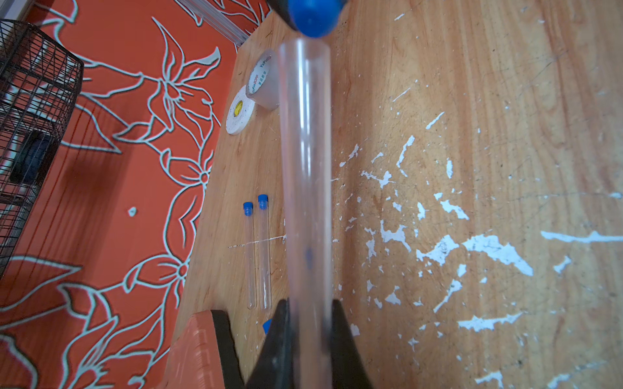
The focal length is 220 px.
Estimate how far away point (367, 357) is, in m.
0.190
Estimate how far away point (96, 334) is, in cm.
43.5
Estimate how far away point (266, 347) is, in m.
0.061
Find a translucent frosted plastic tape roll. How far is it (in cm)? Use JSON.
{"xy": [262, 85], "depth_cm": 38.8}
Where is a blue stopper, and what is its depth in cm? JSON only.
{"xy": [262, 199], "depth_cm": 34.9}
